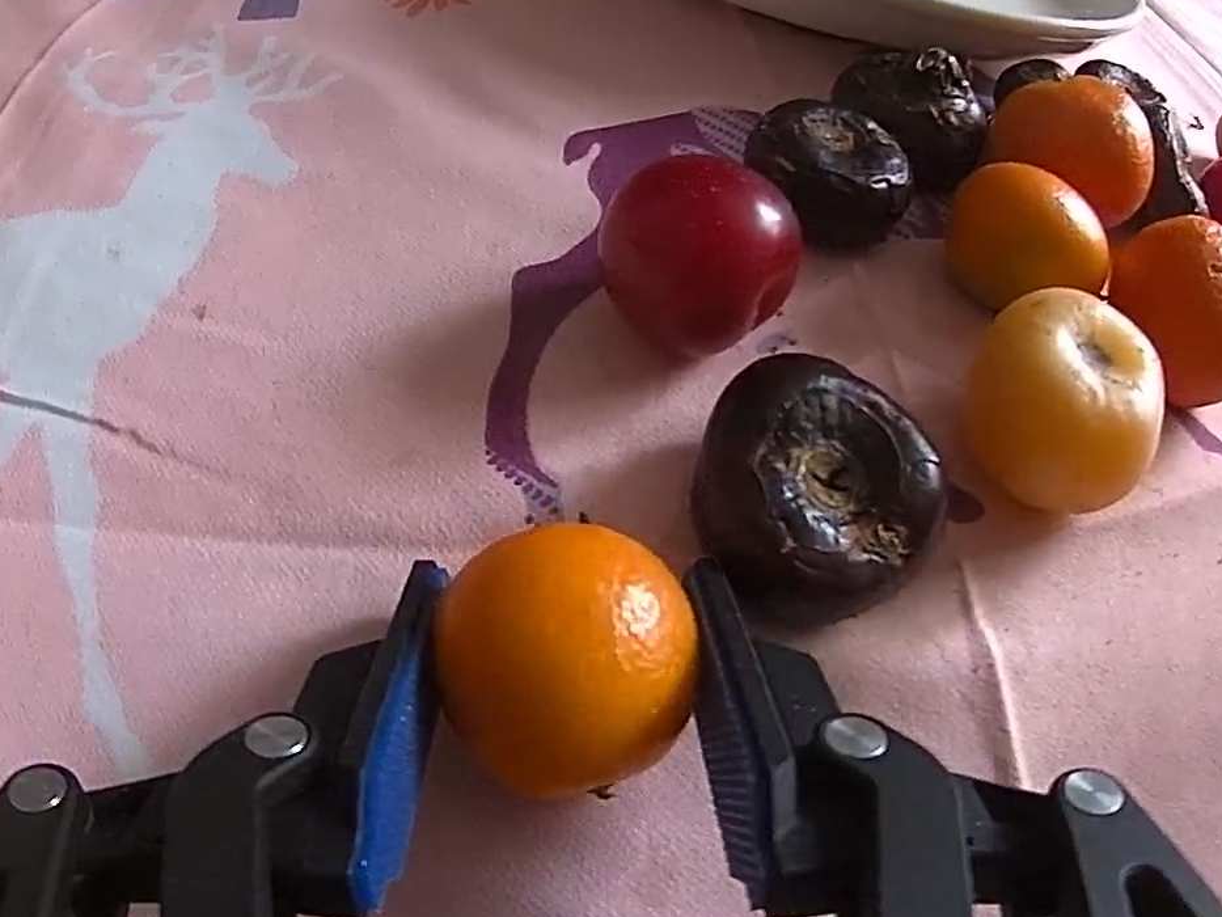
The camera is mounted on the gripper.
### What does the small orange mandarin seen at (565, 637) measure across? No need to be exact. Use a full sentence.
The width across the small orange mandarin seen at (565, 637) works out to 3 centimeters.

### Which is farther from the spot the photo was taken from, the small orange mandarin seen at (565, 637) or the dark chestnut seen at (820, 489)? Use a full sentence.
Of the small orange mandarin seen at (565, 637) and the dark chestnut seen at (820, 489), the camera is farther from the dark chestnut.

